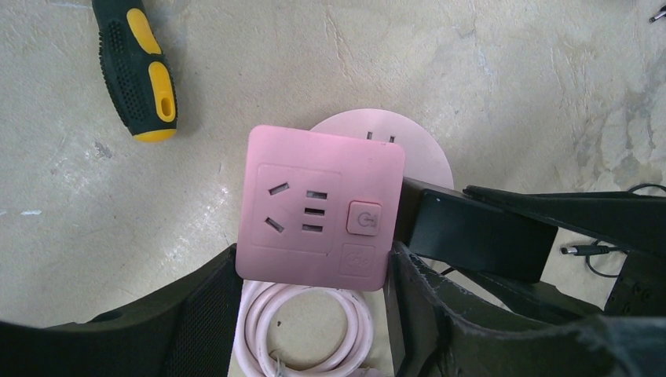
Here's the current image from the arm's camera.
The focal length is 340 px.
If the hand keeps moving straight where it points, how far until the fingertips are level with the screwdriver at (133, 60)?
0.068 meters
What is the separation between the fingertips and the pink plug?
0.035 meters
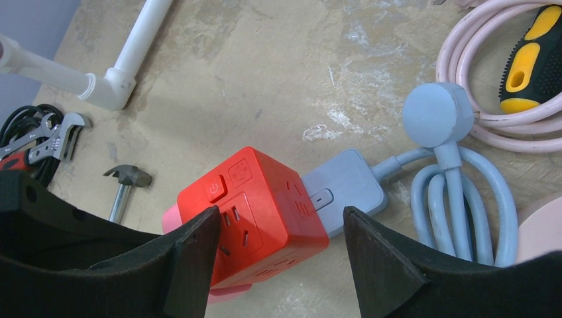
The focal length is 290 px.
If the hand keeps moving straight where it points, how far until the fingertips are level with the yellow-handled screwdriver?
0.052 meters
